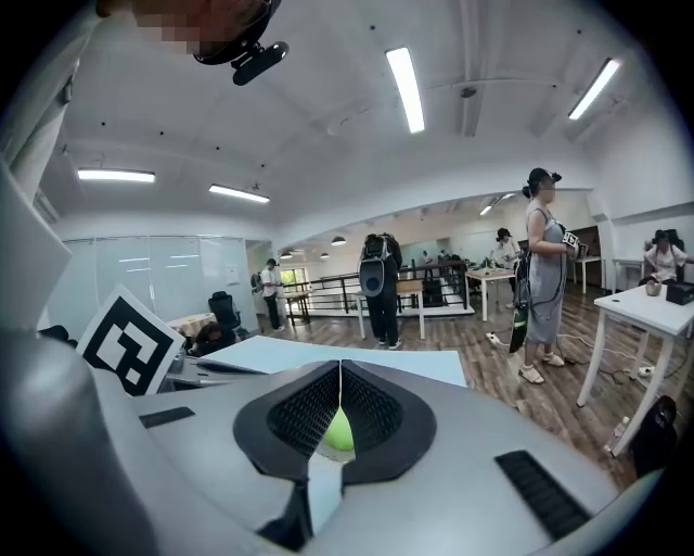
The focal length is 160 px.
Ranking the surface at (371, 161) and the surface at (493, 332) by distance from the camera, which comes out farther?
the surface at (371, 161)

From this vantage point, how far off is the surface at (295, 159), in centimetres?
286 cm

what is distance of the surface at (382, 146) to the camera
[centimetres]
275 cm

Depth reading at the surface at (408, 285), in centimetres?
237 cm

